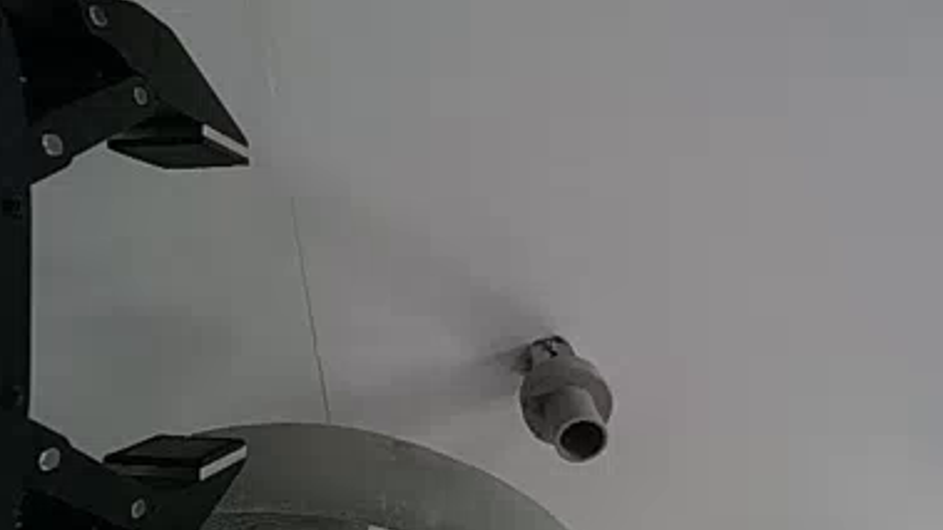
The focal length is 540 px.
1. How wide is the peg from the gripper's point of view? A rough figure will do.
7 cm
2. Tell me which of the wheel and the peg sits nearer to the lens.
The wheel
